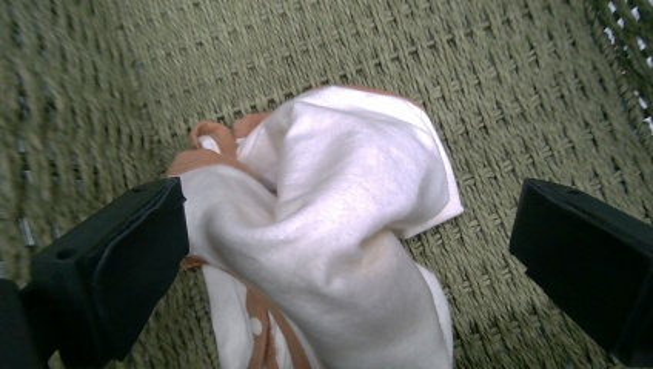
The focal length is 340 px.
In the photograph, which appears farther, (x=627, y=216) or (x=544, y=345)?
(x=544, y=345)

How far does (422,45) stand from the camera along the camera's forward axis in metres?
0.182

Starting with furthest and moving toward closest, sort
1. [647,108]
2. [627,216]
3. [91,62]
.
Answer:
[647,108], [91,62], [627,216]

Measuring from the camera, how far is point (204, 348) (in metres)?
0.173

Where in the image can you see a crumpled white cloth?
(339, 237)

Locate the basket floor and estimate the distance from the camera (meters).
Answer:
[501, 93], 0.180 meters

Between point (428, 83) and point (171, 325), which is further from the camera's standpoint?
point (428, 83)

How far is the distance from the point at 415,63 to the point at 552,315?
0.151 m

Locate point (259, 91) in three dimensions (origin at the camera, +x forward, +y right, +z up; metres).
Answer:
(0.185, -0.037, 0.052)

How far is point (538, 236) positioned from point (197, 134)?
0.518ft

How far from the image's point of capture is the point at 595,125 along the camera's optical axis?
0.176 meters

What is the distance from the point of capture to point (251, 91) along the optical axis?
18.5 cm

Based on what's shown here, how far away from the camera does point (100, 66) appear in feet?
0.509

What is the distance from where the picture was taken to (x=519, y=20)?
0.593 ft

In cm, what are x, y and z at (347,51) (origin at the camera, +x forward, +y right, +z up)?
(18.4, 1.2, 7.4)

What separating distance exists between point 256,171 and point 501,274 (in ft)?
0.448

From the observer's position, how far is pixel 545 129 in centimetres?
17.8

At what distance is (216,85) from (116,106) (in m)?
0.051

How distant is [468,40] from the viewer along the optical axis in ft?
0.601
